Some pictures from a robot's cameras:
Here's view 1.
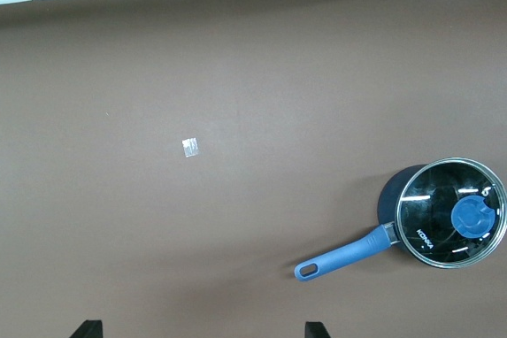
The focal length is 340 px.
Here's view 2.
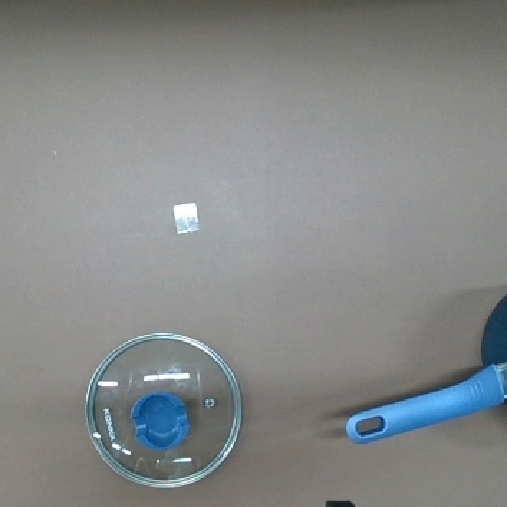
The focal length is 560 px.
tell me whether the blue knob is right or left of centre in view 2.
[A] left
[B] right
[A] left
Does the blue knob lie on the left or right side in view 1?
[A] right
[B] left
[A] right
